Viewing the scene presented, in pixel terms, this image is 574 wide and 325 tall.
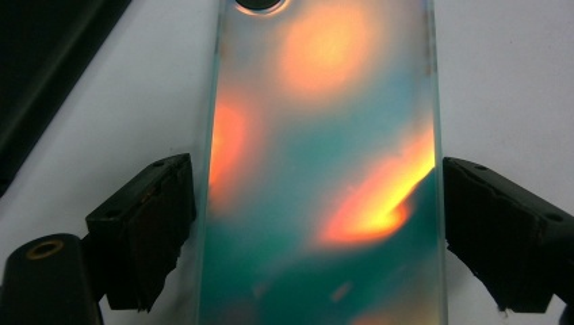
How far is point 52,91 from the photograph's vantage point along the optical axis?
99 millimetres

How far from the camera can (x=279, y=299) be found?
0.078m

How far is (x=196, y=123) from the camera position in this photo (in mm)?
103

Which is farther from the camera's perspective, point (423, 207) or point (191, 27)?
point (191, 27)

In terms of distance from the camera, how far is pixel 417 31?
10.6 centimetres

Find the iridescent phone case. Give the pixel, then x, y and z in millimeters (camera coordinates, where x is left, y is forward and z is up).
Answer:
[325,169], at (-11, 82, -2)

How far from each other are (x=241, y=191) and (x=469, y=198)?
58mm

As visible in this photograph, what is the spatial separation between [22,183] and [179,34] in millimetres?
75

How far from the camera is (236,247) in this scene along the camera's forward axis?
0.079 meters

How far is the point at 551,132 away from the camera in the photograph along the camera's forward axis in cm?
10.2

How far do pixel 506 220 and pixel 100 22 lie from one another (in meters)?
0.135

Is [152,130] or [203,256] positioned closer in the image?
[203,256]

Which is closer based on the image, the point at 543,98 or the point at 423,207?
the point at 423,207

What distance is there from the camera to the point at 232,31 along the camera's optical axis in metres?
0.106

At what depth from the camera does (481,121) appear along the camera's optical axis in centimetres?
10.3

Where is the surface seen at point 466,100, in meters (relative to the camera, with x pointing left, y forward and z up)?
(-0.064, 0.104, 0.022)

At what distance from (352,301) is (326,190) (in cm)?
3.1

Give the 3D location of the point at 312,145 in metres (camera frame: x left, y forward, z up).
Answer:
(-0.007, 0.083, 0.005)
